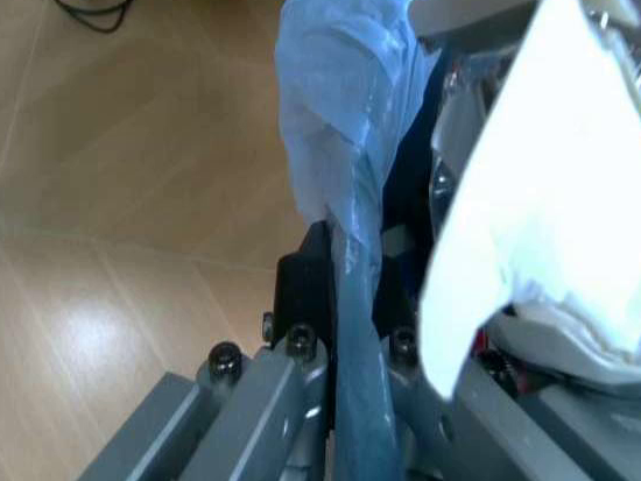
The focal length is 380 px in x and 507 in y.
The distance from the camera to the surface at column 55, row 179 is 783 mm.
The camera sees the surface at column 35, row 224 at a depth of 754 mm.
The surface at column 238, row 33 has a depth from the camera of 979 mm.
The camera's distance to the surface at column 273, row 18 comes out to 1003 mm.
The distance between the lens and the surface at column 127, row 76 is 875 mm.
The camera sees the surface at column 153, row 52 at a depth of 905 mm.
The surface at column 153, row 52 and the surface at column 160, row 129 are 154 mm apart.
